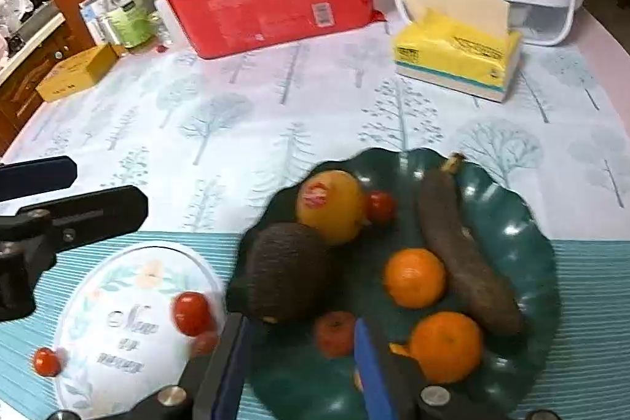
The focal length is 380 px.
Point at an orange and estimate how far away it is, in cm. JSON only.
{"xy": [414, 279], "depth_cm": 22.9}
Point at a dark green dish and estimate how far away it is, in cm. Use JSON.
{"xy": [308, 390], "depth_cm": 23.2}
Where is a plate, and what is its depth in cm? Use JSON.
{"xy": [120, 345], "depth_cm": 29.7}
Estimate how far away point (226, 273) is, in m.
0.31
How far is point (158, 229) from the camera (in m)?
0.36
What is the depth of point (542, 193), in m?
0.28
